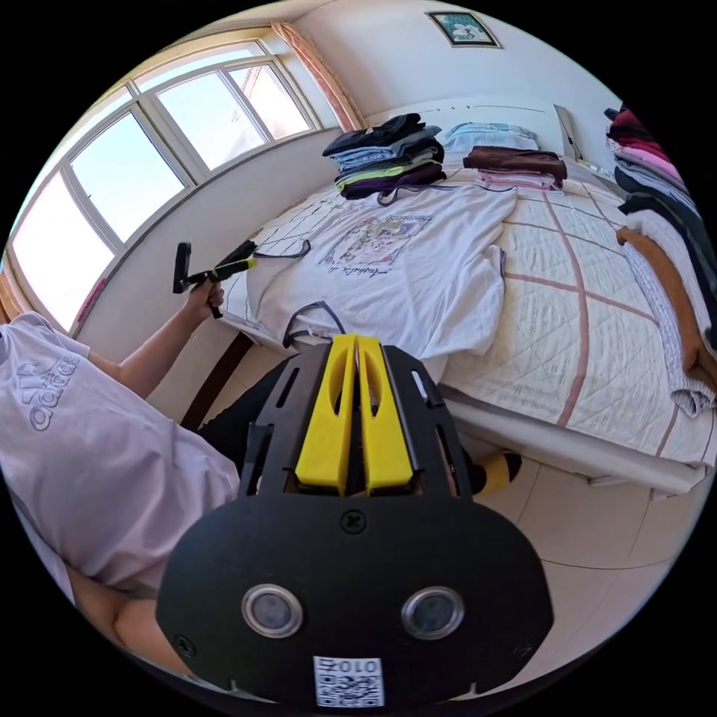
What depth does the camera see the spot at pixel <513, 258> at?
Looks like 9.3 inches.
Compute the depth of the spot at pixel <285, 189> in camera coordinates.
Approximately 45.1 inches.
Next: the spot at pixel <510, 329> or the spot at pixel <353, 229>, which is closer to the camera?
That's the spot at pixel <510, 329>.
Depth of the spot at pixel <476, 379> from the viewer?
About 9.0 inches from the camera.
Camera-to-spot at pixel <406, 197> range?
Around 20.0 inches.
